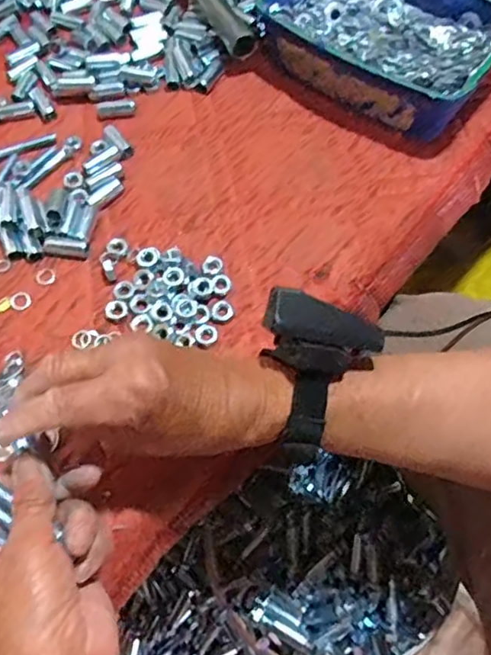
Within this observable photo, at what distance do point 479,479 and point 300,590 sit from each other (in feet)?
0.810

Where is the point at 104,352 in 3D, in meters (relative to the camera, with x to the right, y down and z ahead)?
(-0.076, 0.013, 0.334)

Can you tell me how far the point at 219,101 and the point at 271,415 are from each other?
1.081ft

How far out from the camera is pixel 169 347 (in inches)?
13.79

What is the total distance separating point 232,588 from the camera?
580 millimetres

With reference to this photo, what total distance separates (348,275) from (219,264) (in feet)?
0.332

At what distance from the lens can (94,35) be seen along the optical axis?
1.904ft

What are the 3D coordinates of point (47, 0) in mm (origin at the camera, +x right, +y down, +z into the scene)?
(-202, -333, 607)

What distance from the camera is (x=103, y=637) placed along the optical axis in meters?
0.319

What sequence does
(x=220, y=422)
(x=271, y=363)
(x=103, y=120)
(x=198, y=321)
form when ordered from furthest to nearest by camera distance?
(x=103, y=120), (x=198, y=321), (x=271, y=363), (x=220, y=422)

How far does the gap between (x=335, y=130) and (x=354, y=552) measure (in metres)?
0.375

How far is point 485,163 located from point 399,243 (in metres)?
0.123

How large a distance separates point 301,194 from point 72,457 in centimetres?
27.2

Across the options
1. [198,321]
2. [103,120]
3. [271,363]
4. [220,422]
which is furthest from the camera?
[103,120]

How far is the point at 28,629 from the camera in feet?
0.964

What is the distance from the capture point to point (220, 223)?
0.500 meters

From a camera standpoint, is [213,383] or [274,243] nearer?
[213,383]

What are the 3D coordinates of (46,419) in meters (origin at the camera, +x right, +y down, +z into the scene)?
(-0.103, 0.047, 0.319)

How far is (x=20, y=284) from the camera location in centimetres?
47.2

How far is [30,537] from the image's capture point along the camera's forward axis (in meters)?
0.321

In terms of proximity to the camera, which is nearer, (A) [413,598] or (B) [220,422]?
(B) [220,422]

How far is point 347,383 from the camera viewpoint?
0.376 metres
